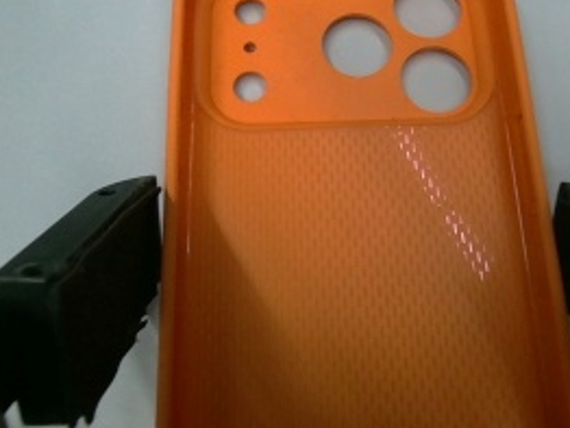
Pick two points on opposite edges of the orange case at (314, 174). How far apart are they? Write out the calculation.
Physical size: about 6.9 cm
Edge pixels: (168, 174), (542, 174)
Size in pixels = 542 - 168 = 374 px
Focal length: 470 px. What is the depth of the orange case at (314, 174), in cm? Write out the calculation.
Distance from the camera = focal length * physical size / size in pixels = 470 * 6.9 / 374 = 8.7 cm
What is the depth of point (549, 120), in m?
0.111
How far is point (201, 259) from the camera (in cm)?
8.8
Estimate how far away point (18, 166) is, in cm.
10.7
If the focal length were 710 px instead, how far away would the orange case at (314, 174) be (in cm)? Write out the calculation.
Distance from the camera = focal length * physical size / size in pixels = 710 * 6.9 / 374 = 13.1 cm
